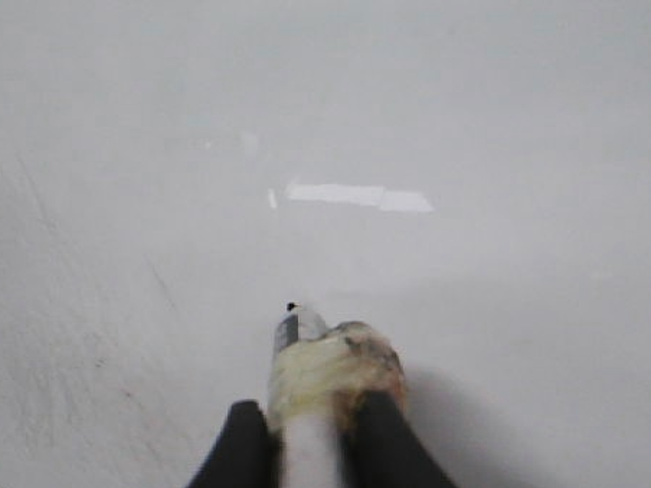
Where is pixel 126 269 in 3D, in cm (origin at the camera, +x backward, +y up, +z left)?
(-25.9, -1.0, 7.4)

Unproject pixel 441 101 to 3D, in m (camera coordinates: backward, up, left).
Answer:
(-0.174, 0.035, -0.028)

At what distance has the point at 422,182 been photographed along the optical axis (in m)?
0.179

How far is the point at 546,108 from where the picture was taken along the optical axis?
158 millimetres

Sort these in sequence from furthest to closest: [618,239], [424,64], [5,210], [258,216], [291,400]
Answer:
[5,210]
[258,216]
[424,64]
[618,239]
[291,400]

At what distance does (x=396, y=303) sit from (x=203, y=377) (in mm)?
85

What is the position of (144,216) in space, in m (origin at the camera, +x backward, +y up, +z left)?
(-0.248, 0.010, 0.064)

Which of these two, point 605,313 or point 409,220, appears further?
point 409,220

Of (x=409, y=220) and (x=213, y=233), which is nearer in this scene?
(x=409, y=220)

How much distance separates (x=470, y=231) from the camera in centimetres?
17.3

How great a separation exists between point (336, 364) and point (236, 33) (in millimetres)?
131

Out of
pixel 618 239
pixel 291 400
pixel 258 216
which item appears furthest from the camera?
pixel 258 216

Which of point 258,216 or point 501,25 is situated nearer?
point 501,25

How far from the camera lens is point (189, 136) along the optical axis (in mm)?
229

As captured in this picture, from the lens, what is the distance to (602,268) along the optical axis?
0.155 meters

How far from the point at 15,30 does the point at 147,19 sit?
78mm

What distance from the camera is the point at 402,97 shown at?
18.0 cm

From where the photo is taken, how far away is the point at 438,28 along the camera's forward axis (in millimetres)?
172

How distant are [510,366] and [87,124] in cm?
17.6

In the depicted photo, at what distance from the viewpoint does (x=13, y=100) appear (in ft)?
0.931

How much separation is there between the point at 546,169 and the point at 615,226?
0.064ft

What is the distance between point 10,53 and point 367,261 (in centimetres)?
18.1

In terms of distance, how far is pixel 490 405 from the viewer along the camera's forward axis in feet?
0.574
